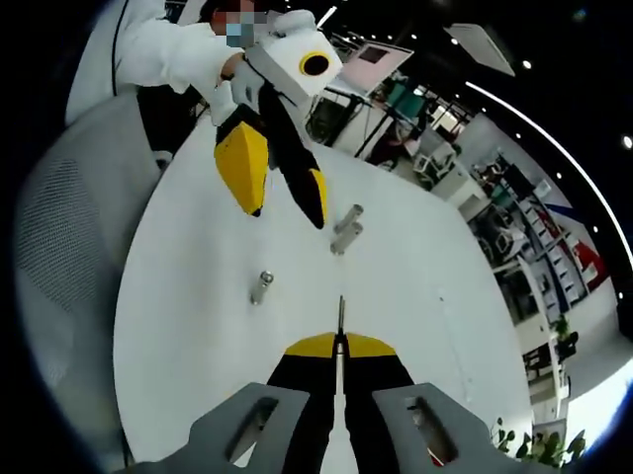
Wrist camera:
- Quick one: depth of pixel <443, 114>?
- Around 421.6 centimeters
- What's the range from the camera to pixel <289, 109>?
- Around 15.8 centimeters
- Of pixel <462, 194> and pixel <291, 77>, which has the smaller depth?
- Pixel <291, 77>
